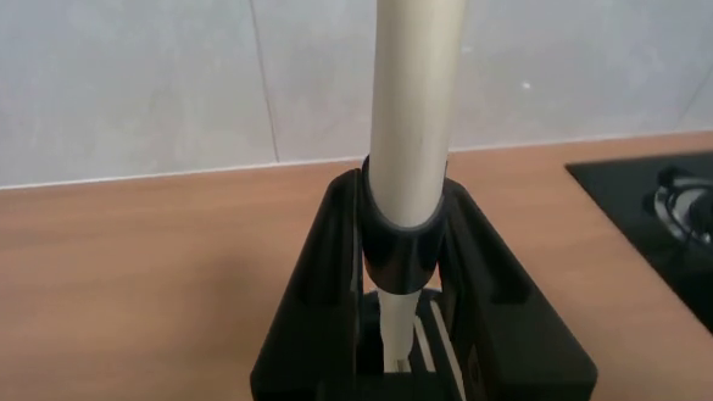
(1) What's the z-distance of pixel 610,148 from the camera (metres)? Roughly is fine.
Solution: 0.77
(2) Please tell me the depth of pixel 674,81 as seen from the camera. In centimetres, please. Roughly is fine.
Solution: 72
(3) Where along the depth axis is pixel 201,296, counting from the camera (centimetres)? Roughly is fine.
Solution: 47
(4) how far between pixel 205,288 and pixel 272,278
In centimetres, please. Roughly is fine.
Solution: 8
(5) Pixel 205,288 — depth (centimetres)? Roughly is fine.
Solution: 48
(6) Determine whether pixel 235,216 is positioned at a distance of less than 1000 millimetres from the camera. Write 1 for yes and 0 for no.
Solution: 1
